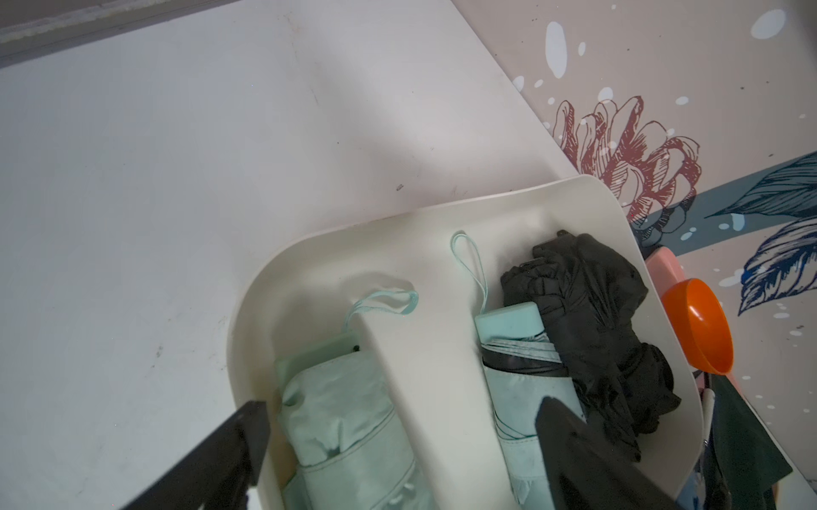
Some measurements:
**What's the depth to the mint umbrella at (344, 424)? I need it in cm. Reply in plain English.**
About 14.8 cm from the camera.

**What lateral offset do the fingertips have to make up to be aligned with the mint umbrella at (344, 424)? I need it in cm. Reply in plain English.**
Best guess: 3.1 cm to the left.

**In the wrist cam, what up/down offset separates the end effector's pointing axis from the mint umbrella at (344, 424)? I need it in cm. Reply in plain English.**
A correction of 5.5 cm down.

